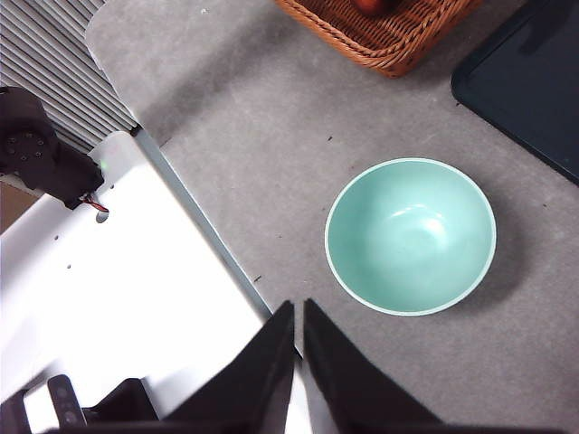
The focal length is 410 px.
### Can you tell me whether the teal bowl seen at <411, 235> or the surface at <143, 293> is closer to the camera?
The teal bowl seen at <411, 235>.

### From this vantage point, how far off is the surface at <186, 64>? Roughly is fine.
About 533 mm.

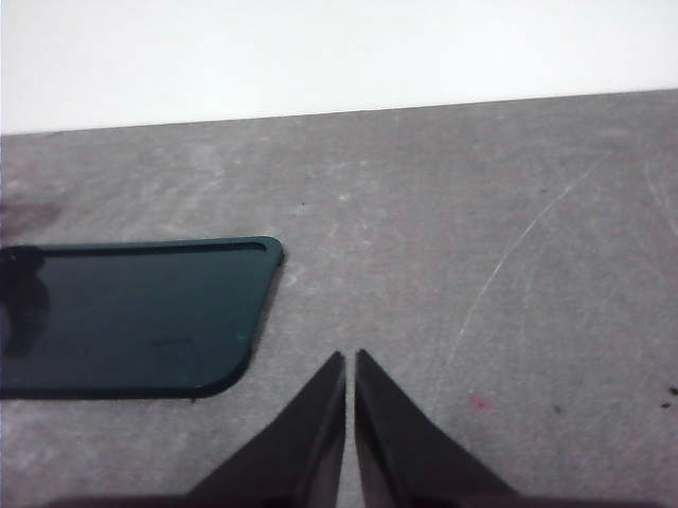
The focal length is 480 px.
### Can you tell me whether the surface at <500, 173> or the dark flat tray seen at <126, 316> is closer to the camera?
The dark flat tray seen at <126, 316>.

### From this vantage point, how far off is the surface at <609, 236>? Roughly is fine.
About 369 mm.

